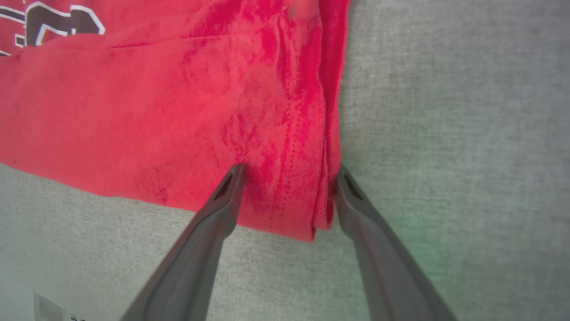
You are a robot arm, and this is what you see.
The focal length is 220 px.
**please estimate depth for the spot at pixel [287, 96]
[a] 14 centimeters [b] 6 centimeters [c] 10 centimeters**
[c]

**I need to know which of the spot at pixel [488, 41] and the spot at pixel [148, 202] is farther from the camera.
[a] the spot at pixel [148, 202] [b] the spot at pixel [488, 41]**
[a]

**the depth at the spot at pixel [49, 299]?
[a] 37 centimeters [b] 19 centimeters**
[b]

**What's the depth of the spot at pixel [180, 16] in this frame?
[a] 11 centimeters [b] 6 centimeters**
[a]

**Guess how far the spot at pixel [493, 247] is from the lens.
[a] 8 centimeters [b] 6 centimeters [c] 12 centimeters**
[a]

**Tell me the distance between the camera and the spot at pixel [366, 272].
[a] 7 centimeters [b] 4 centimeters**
[a]

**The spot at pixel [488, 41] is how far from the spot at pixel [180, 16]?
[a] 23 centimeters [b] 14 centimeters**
[b]

